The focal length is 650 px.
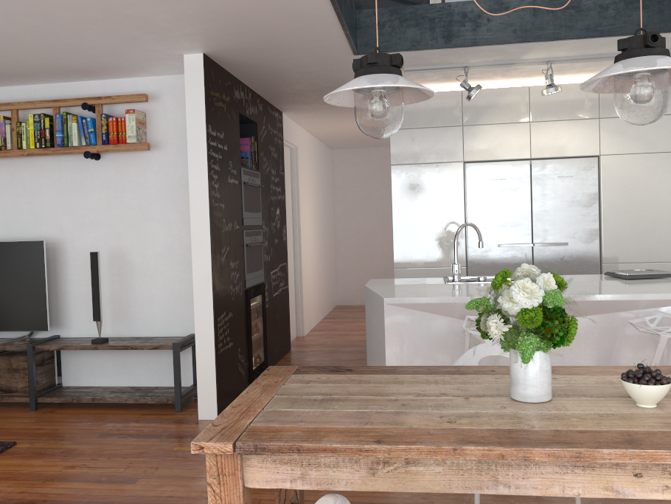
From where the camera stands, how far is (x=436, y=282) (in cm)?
441

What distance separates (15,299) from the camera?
5059mm

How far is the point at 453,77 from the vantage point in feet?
17.8

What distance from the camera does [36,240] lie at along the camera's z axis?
5.01m

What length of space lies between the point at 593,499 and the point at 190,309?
315 cm

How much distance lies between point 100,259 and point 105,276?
0.14m

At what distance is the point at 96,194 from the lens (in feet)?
16.8

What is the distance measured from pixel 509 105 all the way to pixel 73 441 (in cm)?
426

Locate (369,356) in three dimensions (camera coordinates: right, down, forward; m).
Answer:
(0.22, 0.69, 4.37)

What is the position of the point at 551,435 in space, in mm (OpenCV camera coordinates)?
(586, 497, 1787)

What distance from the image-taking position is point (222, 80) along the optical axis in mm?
4793

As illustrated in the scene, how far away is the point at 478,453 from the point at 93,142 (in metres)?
4.16

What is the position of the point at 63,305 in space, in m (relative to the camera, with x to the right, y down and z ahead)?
(-2.18, 0.43, 5.22)

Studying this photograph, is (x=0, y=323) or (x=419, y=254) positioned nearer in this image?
(x=0, y=323)

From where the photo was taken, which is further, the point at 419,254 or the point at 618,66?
the point at 419,254

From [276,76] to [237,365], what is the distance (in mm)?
2282

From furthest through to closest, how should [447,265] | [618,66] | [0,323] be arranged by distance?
[447,265], [0,323], [618,66]

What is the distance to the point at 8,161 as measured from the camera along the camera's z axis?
5222 millimetres

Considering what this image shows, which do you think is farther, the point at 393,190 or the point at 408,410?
the point at 393,190

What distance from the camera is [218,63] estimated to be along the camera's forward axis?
4684mm

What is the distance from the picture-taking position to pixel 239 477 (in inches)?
72.5

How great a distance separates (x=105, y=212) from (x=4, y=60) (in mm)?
1292

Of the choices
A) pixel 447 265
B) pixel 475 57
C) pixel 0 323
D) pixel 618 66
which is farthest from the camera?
pixel 447 265
